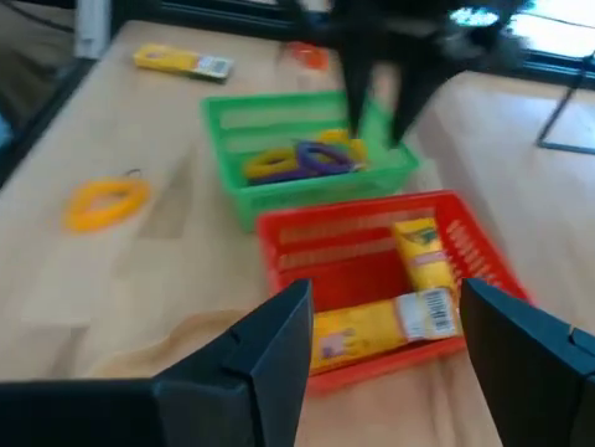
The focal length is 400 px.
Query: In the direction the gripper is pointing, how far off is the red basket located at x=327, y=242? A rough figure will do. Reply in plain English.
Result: The approach depth from the fingertips to the red basket located at x=327, y=242 is about 17 centimetres.
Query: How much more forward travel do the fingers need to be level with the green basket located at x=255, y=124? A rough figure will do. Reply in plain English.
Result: Along the gripper's pointing direction, the green basket located at x=255, y=124 lies ahead of the fingertips by 26 centimetres.
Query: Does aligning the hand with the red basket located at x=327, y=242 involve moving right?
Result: No
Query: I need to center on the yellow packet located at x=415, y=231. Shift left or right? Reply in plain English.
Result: With respect to the fingers, the yellow packet located at x=415, y=231 is located on the right.
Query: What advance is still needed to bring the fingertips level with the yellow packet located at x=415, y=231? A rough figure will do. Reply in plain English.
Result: Along the gripper's pointing direction, the yellow packet located at x=415, y=231 lies ahead of the fingertips by 17 centimetres.
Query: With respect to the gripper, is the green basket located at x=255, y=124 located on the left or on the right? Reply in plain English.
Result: With respect to the fingers, the green basket located at x=255, y=124 is located on the left.
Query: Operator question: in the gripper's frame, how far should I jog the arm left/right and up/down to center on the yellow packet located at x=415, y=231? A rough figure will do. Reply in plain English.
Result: To line the gripper up with the yellow packet located at x=415, y=231 in its own frame, it should move 3 centimetres to the right and 5 centimetres down.
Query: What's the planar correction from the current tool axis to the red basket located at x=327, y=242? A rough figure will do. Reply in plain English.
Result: Aligning the claw with the red basket located at x=327, y=242 in the end effector's frame takes 3 centimetres to the left and 6 centimetres down.
